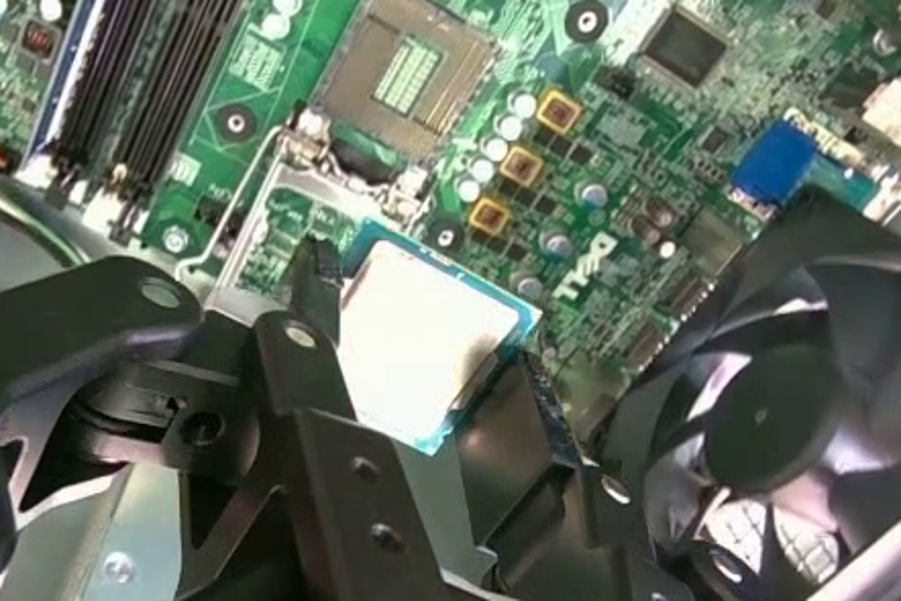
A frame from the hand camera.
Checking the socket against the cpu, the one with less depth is the cpu.
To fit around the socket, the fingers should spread 4.1 cm.
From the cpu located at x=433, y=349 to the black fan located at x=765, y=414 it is 8.6 cm.
